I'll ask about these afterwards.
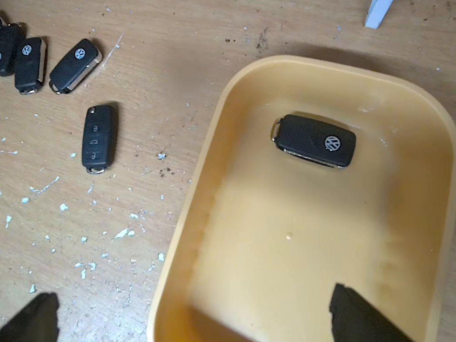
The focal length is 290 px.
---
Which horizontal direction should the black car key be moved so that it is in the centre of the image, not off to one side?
left
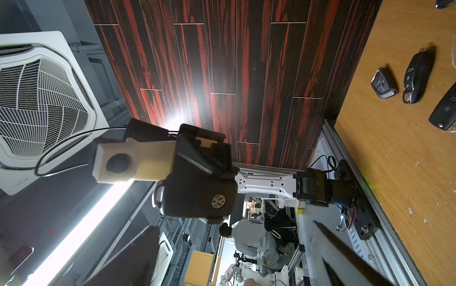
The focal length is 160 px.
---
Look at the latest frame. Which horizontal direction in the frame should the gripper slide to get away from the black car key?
left
